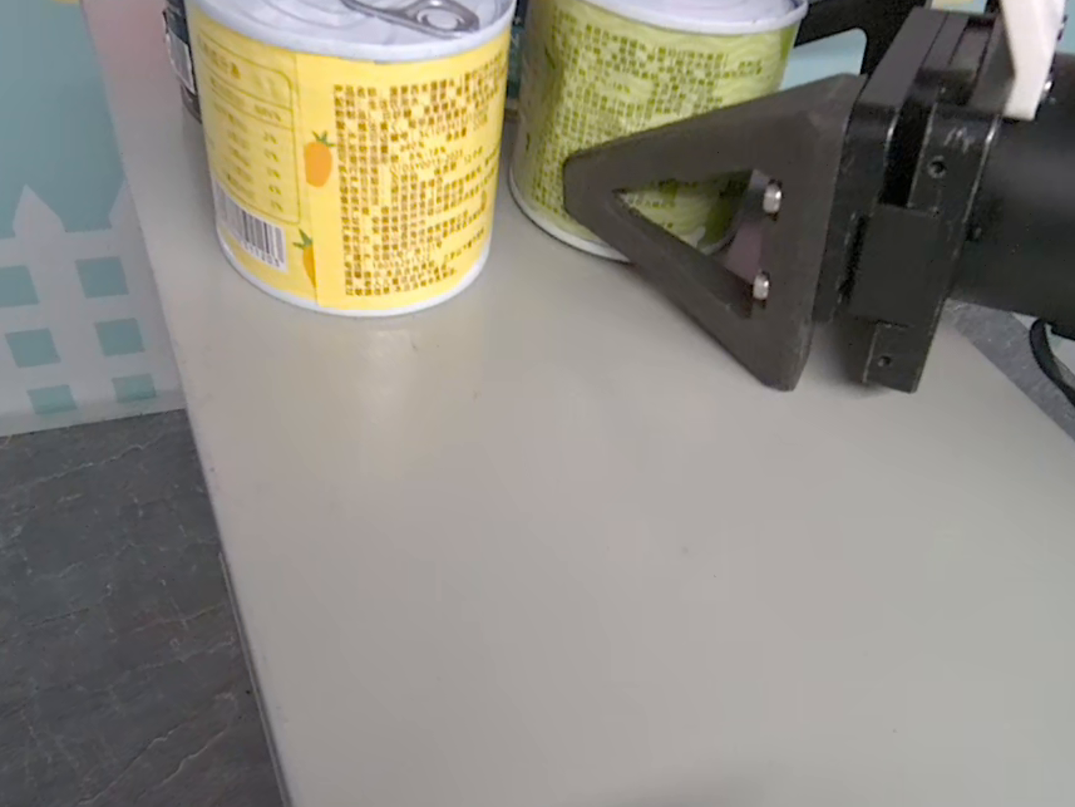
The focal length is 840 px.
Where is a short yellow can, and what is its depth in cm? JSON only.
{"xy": [350, 9], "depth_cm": 18.4}
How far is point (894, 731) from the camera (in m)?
0.161
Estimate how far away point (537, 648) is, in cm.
16.1
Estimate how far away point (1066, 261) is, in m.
0.192
